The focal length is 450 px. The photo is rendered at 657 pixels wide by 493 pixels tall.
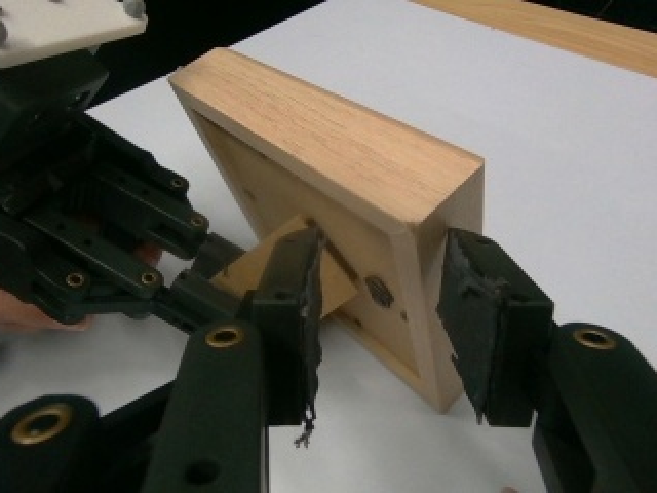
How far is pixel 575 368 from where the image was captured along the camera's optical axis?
6.0 cm

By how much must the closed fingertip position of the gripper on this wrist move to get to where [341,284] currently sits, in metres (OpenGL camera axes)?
(-0.006, -0.009, -0.064)

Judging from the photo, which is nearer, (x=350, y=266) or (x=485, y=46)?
(x=350, y=266)

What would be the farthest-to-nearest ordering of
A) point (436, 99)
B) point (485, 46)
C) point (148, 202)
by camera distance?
point (485, 46) → point (436, 99) → point (148, 202)

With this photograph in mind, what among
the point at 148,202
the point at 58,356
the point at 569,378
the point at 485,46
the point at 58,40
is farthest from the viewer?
the point at 485,46

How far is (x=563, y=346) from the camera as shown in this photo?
65 millimetres

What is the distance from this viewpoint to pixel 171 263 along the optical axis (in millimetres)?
272

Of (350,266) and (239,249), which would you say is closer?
(350,266)

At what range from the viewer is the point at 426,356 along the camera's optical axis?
0.152 metres

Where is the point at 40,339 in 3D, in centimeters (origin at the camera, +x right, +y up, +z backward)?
(-16.2, -5.3, -25.3)

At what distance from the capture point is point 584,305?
20.2cm

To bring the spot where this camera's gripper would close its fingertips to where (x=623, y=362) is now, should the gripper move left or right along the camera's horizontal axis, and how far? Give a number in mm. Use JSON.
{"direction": "right", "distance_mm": 30}

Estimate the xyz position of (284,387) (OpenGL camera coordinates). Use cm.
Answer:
(-0.7, -2.3, -7.4)

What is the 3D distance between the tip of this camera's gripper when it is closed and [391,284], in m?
0.040

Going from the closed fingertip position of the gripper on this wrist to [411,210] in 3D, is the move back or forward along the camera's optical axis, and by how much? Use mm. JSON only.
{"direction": "back", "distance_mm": 22}

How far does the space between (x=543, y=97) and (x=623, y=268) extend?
0.155m

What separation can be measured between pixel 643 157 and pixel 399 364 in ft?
0.644

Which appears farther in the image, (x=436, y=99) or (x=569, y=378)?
(x=436, y=99)

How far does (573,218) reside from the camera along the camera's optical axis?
0.236 meters

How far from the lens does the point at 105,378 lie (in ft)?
0.746

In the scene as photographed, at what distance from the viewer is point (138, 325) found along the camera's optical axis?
0.808 feet

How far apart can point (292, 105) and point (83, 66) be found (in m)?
0.080

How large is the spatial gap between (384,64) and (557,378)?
1.211ft

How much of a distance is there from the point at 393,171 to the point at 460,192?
0.015 meters

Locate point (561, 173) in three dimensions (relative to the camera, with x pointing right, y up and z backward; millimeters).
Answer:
(138, 43, -259)

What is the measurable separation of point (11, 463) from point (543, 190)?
264mm

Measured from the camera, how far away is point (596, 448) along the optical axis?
1.97 inches
